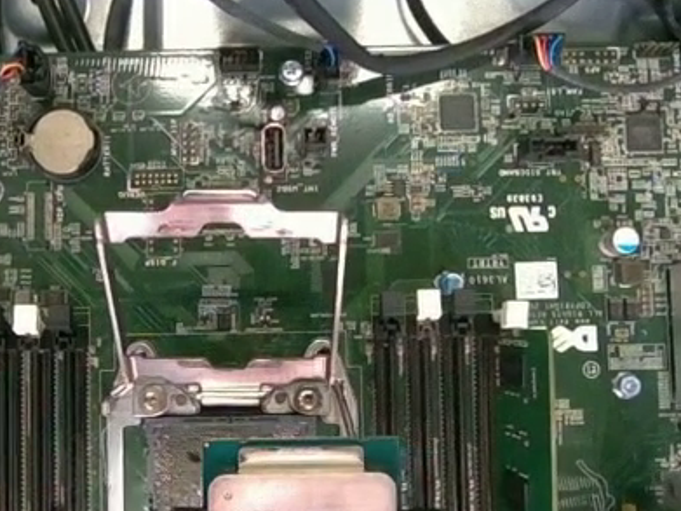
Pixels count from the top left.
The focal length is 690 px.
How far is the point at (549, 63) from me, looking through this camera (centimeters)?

Looks like 20.6 cm.

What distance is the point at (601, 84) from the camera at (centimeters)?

Roughly 21.1 cm from the viewpoint.

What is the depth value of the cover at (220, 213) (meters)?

It's roughly 0.210 m from the lens.

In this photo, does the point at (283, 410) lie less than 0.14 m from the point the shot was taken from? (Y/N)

N

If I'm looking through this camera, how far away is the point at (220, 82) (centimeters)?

Maybe 21.5 cm.

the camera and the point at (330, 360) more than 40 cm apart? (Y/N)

N

